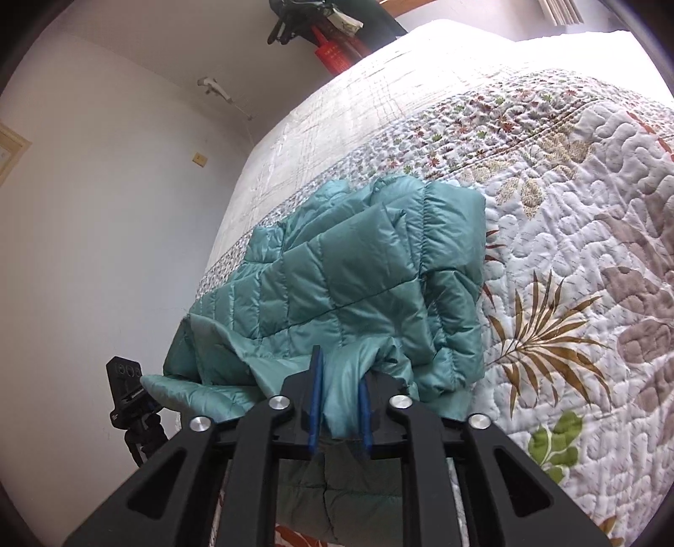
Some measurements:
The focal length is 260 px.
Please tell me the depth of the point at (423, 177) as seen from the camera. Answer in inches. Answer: around 10.1 inches
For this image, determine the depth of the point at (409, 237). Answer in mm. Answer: around 173 millimetres
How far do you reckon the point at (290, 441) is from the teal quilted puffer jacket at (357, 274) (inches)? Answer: around 4.9 inches
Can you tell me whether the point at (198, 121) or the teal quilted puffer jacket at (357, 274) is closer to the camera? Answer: the teal quilted puffer jacket at (357, 274)
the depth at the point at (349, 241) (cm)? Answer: around 18.1 centimetres
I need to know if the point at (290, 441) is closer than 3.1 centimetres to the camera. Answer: no
